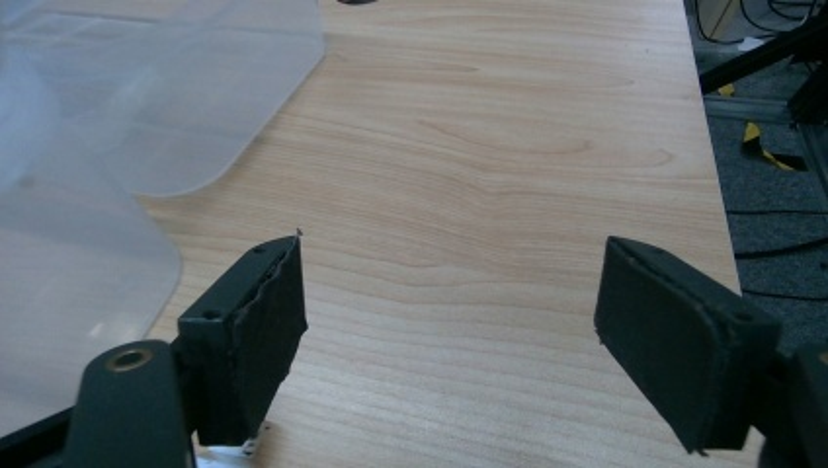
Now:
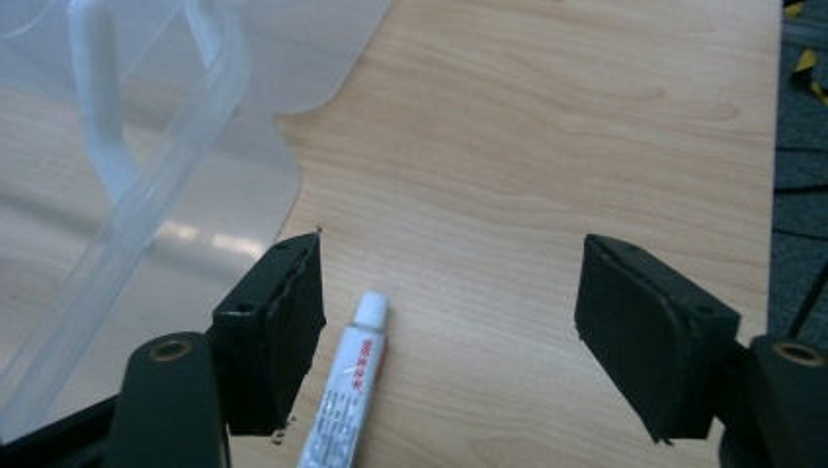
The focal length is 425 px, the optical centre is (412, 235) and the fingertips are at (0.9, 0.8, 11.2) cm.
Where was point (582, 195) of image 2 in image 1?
[510, 261]
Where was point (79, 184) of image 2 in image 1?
out of view
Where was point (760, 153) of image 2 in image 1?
[706, 196]
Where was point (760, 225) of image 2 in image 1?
[726, 276]
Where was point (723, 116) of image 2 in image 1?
[657, 161]
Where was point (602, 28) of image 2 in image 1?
[518, 90]
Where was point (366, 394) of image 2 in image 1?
out of view
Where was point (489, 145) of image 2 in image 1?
[400, 214]
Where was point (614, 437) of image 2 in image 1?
out of view
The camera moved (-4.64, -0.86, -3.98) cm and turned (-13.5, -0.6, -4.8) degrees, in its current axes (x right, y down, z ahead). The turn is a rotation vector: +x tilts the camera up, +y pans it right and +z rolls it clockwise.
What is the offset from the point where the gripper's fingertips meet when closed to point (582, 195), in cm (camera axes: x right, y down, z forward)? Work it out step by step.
Match in image 1: (510, 261)
Lens distortion: small
Without the rotation = (510, 261) rotated by (13.5, 0.6, 4.8) degrees = (518, 169)
Shift in x = 518 - 582 = -64 px
Pixels from centre = 518 - 412 = 106 px
Depth = (focal length * move right - pixels from centre * move ahead) / shift = (425 * (-4.64) - 106 * (-3.98)) / (-64) = (-1972 - (-421.88)) / (-64) = -1550.12 / (-64) = 24.2 cm
Right of the camera = (x - centre x) * depth / focal length = (582 - 412) * 24.2 / 425 = 9.7 cm
Down from the camera = (y - centre y) * depth / focal length = (195 - 235) * 24.2 / 425 = -2.3 cm
Offset = (right, down, depth) - fingertips = (9.7, -2.3, 24.2) - (0.9, 0.8, 11.2) = (8.8, -3.1, 13.0) cm
Would closing now pinch that exact spot? no
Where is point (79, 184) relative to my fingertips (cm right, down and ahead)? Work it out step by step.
Match in image 1: out of view, so can't triangulate
Depth by eye ≈ 25.0 cm
Right of the camera ≈ -19.8 cm
Down from the camera ≈ -3.0 cm
Offset = (right, down, depth) - fingertips = (-19.8, -3.0, 25.0) - (0.9, 0.8, 11.2) = (-20.7, -3.8, 13.8) cm
Would closing now pinch that exact spot? no
